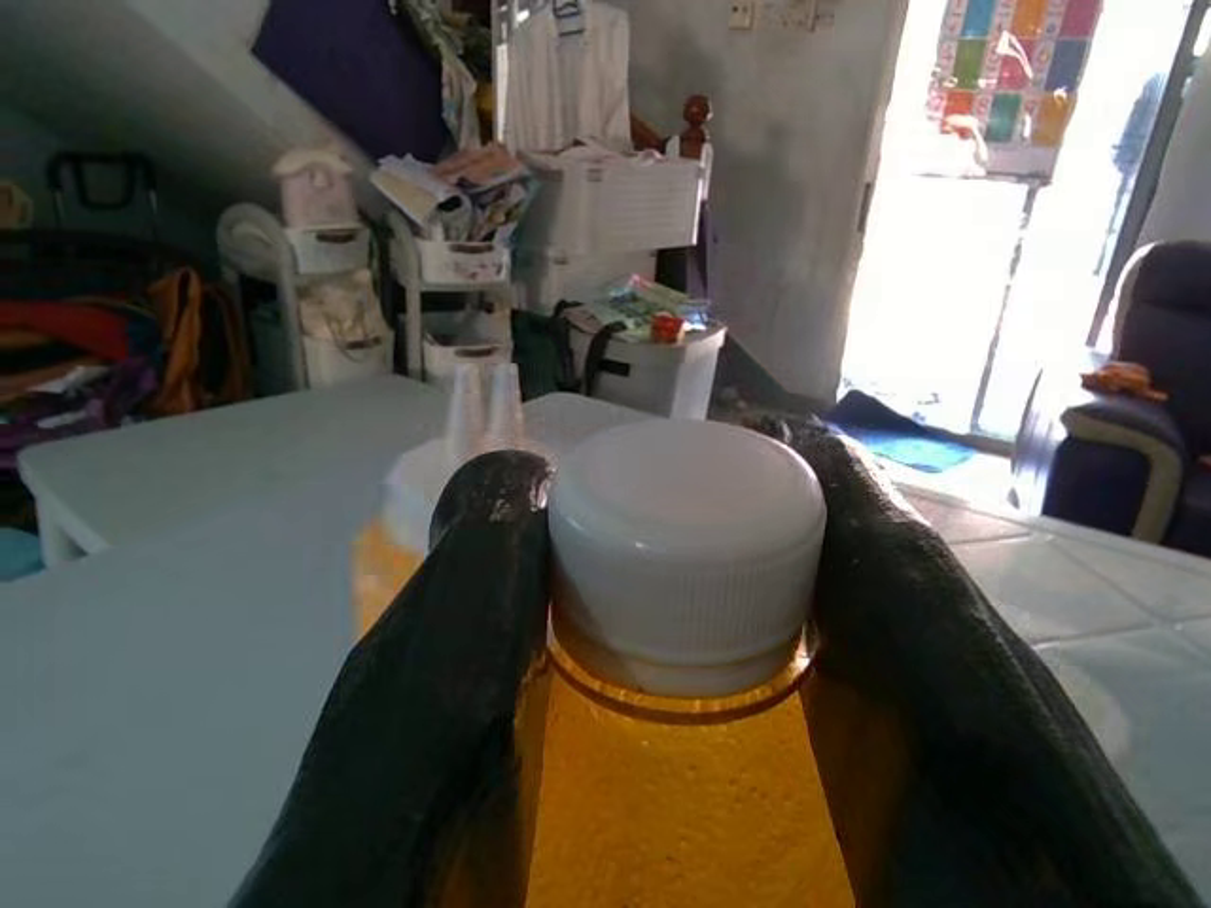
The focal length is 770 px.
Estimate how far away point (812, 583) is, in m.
0.07
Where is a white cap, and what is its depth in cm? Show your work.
Location: (687, 524)
Edge pixels: (555, 558), (818, 558)
Span in the image = 818 - 555 = 263 px
Actual span ~ 2.5 cm
Depth = focal length * actual span / span in the image = 770 * 2.5 / 263 = 7.3 cm
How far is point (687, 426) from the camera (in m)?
0.09
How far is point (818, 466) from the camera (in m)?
0.09
